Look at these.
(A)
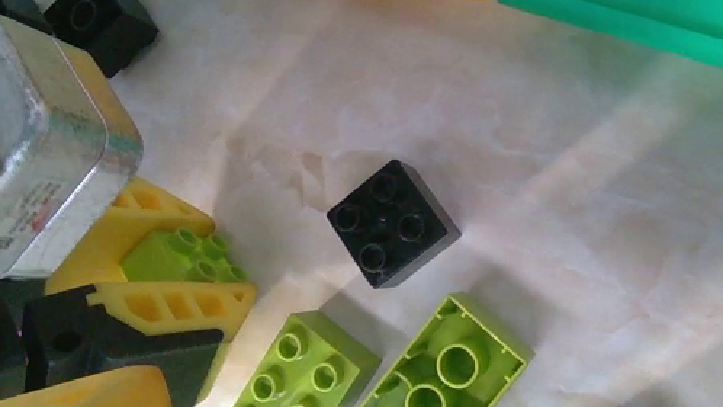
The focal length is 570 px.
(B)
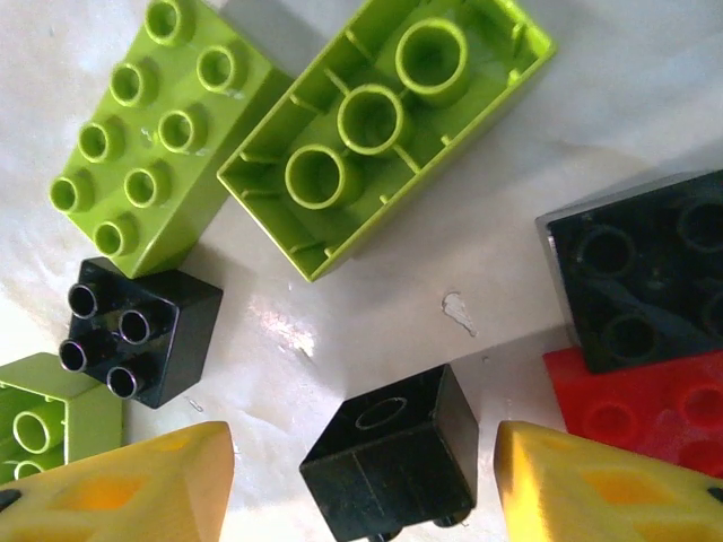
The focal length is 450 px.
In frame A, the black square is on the left.
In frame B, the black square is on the right.
